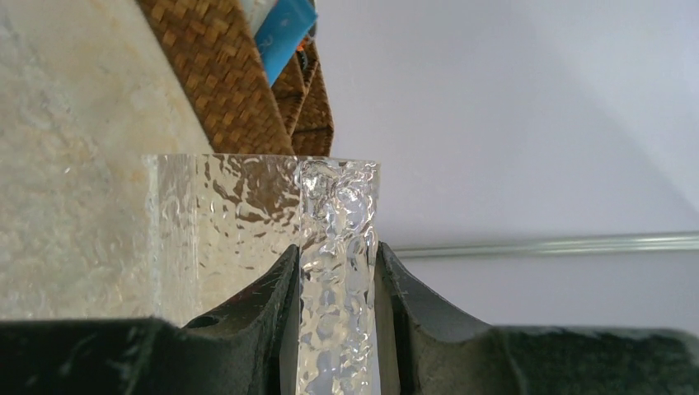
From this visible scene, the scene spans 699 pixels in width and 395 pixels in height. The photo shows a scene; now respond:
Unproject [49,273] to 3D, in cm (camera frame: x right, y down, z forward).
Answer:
(-15.8, 3.9, 18.5)

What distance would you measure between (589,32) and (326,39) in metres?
0.471

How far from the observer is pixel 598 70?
2.166ft

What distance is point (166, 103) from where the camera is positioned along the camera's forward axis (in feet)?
0.948

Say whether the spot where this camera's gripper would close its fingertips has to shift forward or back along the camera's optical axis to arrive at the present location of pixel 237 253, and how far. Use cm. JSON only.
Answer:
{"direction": "forward", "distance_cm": 2.5}

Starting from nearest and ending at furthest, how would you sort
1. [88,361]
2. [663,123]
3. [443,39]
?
[88,361], [443,39], [663,123]

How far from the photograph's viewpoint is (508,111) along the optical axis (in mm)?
721

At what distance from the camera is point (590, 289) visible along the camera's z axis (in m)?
0.839

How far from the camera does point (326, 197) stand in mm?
138

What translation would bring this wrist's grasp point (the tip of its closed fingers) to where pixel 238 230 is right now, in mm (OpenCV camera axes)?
(-50, -6, 23)

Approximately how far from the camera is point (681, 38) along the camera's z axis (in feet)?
2.038

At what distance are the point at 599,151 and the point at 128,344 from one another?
0.919m

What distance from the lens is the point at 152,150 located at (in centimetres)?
26.9

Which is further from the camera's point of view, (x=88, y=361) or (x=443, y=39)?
(x=443, y=39)

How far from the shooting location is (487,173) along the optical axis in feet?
2.654

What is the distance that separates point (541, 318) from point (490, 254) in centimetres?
19.1

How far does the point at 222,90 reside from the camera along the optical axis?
0.306 metres

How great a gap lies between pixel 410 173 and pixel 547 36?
0.372m

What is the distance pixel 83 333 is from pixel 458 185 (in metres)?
0.852

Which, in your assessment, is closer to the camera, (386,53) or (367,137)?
(386,53)

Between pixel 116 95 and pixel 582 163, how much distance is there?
855mm

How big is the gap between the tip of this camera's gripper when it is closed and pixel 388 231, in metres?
0.801

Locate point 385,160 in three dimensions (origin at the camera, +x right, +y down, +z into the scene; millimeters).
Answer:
(81, -89, 815)

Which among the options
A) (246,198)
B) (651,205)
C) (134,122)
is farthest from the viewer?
(651,205)

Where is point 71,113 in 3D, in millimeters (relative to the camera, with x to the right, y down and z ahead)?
(-161, -50, 204)

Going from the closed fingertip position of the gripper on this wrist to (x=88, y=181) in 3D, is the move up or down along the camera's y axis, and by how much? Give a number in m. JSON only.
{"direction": "up", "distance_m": 0.032}

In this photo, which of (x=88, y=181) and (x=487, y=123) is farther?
(x=487, y=123)
